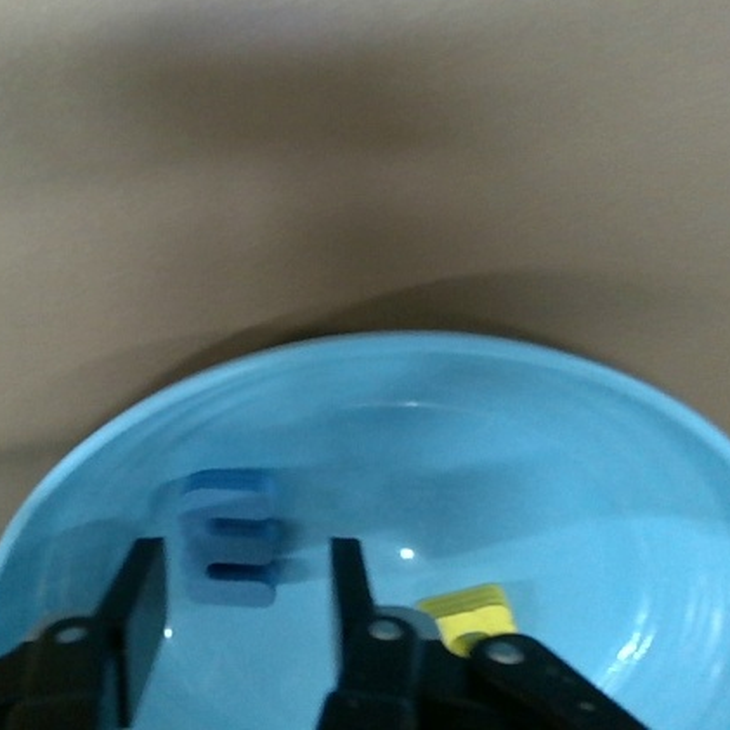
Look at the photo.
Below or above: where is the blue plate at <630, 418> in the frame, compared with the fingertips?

Above.

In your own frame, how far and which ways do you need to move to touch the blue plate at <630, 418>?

Right by 0.084 metres, up by 0.043 metres, back by 0.017 metres.

